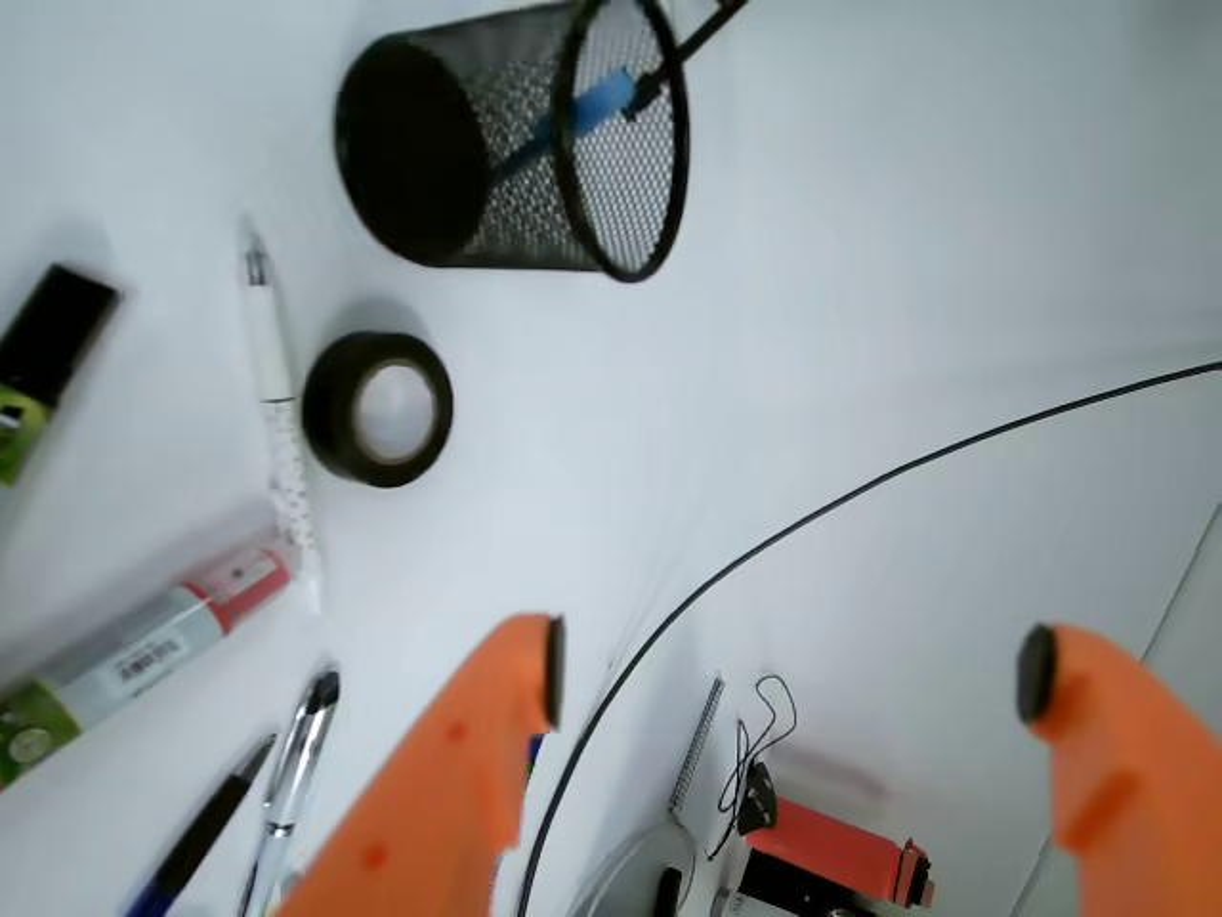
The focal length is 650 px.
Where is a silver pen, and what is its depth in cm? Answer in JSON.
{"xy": [293, 755], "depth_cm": 25.9}
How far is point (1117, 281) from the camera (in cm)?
50.5
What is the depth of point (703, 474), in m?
0.616
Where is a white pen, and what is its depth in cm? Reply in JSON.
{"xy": [279, 411], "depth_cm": 22.6}
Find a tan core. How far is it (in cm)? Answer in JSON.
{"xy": [377, 407], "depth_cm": 25.4}
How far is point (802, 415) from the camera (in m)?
0.675
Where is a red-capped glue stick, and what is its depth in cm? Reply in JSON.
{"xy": [144, 644], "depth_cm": 19.2}
